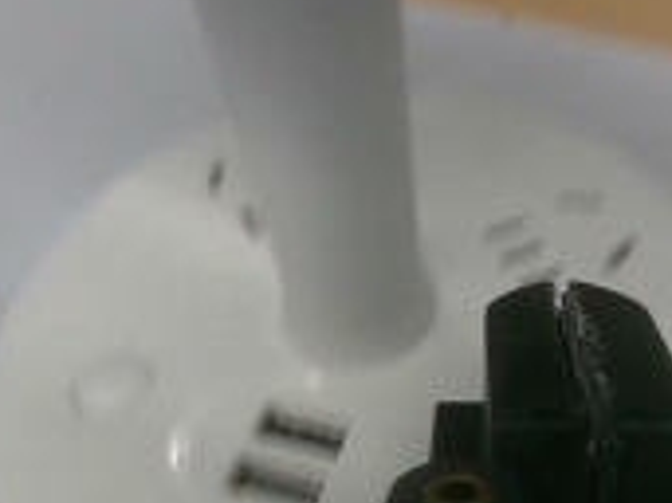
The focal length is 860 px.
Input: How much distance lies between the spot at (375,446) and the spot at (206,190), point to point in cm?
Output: About 6.2 cm, straight-line.
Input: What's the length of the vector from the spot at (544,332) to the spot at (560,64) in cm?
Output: ~14.6 cm
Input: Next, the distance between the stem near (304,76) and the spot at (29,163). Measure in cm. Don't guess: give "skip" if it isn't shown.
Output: Estimated: 14.3 cm.
